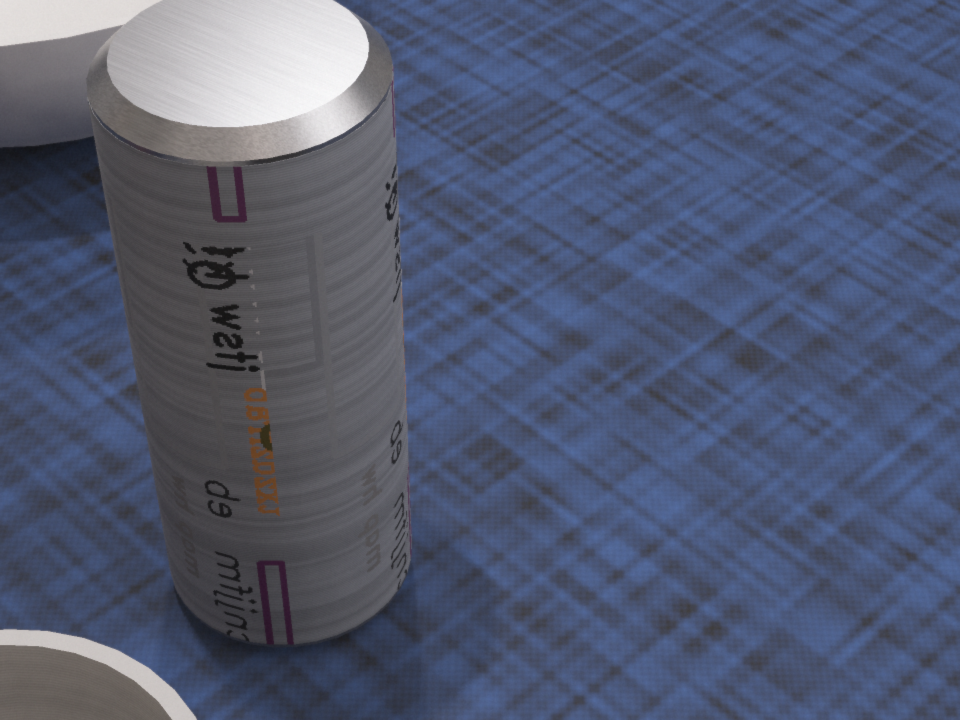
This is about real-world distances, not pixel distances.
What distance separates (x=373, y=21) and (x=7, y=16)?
0.11 meters

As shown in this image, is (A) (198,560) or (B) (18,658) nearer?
(B) (18,658)

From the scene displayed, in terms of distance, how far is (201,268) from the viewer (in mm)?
315

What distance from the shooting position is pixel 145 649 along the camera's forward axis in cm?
38.9

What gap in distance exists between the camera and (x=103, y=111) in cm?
30.8

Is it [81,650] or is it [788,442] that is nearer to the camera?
[81,650]

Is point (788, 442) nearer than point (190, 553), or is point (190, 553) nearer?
point (190, 553)

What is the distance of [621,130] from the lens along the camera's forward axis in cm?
52.8

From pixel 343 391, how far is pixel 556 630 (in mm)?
84

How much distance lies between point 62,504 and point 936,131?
27.0 centimetres

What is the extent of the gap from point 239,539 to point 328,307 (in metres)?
0.06

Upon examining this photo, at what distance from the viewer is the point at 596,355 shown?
1.500ft

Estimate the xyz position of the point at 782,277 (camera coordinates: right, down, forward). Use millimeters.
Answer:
(79, -22, 479)

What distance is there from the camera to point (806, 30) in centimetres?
56.7

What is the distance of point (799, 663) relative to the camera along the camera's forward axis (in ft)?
1.27

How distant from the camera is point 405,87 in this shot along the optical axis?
544 mm

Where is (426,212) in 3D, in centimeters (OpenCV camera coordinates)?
(-1.5, -4.0, 50.0)
